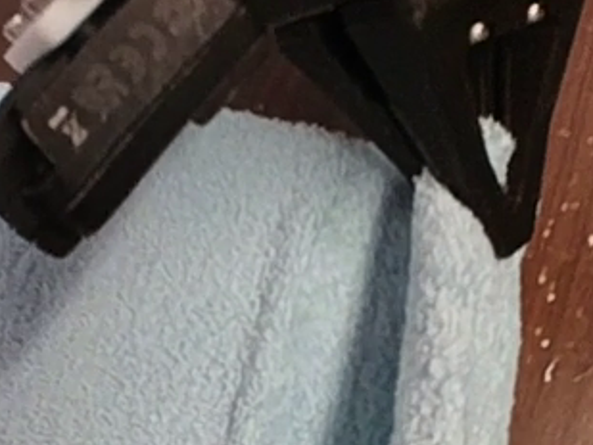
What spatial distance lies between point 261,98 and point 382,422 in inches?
4.78

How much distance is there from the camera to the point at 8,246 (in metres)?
0.18

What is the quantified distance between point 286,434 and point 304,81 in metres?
0.13

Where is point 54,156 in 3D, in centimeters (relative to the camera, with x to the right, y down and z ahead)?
(-3.4, -1.0, 8.8)

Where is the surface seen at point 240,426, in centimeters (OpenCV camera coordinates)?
(-1.3, 4.7, 14.3)

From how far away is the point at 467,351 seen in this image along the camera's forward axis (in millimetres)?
132

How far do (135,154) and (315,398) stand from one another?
0.08 meters

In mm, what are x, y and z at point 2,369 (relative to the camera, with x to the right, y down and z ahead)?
(-79, 37, 158)

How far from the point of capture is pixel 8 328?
164mm

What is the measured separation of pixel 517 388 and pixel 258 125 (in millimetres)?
107

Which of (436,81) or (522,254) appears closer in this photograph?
(436,81)

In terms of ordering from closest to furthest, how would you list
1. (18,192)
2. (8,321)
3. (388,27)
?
1. (18,192)
2. (388,27)
3. (8,321)

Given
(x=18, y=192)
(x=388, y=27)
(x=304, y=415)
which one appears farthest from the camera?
(x=304, y=415)

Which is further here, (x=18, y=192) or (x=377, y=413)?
(x=377, y=413)

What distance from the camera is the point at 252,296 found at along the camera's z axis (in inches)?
6.52

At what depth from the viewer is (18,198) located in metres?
0.09

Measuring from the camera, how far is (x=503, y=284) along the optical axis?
15.0 centimetres

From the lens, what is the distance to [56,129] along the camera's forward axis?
0.288 ft

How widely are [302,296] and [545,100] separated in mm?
80

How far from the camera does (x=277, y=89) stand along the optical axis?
0.22 metres

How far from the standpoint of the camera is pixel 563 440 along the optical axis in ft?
0.48

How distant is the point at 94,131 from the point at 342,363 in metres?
0.09
